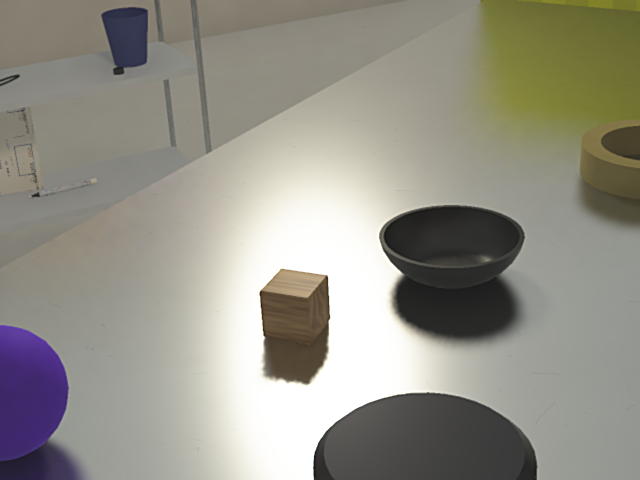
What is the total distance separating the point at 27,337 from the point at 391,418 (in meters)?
0.232

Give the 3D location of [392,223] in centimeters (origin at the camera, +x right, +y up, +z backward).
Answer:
(4.7, 1.1, -71.8)

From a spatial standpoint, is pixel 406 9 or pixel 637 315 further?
pixel 406 9

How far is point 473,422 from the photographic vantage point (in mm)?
375

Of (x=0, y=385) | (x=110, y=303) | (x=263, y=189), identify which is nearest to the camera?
(x=0, y=385)

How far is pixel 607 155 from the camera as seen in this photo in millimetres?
810

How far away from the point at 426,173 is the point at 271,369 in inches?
11.60

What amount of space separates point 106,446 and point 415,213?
0.273m

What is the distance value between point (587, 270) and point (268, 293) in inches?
8.35

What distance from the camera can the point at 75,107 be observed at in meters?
3.425

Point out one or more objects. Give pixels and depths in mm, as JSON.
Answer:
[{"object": "block", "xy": [295, 305], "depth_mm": 628}]

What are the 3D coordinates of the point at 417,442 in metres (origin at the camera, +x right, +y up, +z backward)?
(0.032, -0.067, -0.366)

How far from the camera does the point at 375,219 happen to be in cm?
78.7

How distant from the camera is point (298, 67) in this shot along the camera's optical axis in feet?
12.092

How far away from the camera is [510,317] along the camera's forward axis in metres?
0.654

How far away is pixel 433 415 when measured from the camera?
38.0 centimetres

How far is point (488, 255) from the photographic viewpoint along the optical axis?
2.345 feet

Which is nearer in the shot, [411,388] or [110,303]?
[411,388]
